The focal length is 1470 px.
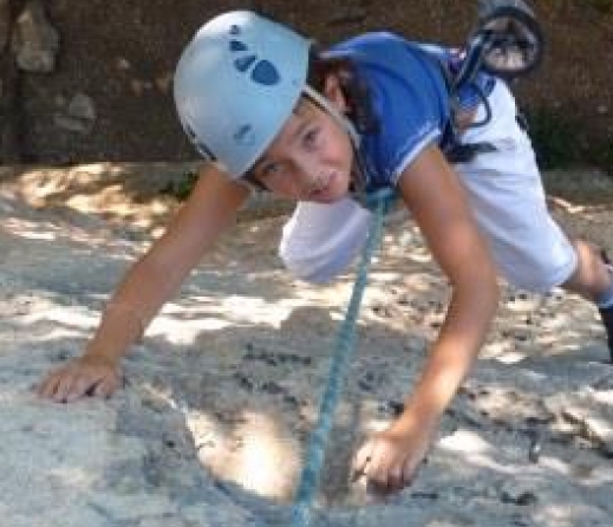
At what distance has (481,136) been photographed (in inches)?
114

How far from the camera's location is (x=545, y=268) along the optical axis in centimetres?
306

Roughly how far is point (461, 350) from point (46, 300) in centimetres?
106

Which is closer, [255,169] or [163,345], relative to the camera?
[255,169]

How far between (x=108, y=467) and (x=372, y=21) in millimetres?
5148

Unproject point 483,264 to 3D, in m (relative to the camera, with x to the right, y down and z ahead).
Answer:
(0.29, 0.00, 2.40)

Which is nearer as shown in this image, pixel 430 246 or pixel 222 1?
pixel 430 246

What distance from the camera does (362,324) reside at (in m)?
3.37

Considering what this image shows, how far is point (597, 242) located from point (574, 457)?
102 inches

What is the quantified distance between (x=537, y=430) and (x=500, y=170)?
1.96 ft

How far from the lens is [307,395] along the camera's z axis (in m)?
2.61

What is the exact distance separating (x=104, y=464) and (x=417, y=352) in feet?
3.67

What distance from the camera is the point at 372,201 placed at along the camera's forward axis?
2574 millimetres

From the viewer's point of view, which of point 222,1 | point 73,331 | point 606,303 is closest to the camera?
point 73,331

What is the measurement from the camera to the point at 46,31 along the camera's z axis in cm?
706

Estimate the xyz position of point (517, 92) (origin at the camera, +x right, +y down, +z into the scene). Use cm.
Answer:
(100, -81, 704)

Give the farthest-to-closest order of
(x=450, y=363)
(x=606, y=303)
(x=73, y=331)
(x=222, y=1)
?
(x=222, y=1) > (x=606, y=303) > (x=73, y=331) > (x=450, y=363)

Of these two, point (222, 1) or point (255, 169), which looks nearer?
point (255, 169)

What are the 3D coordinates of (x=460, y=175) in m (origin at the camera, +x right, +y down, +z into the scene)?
(0.30, -0.17, 2.90)

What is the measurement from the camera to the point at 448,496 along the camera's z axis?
2237mm

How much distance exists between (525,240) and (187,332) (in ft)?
2.34

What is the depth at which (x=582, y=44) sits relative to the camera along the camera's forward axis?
23.4ft

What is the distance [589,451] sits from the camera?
8.24 ft
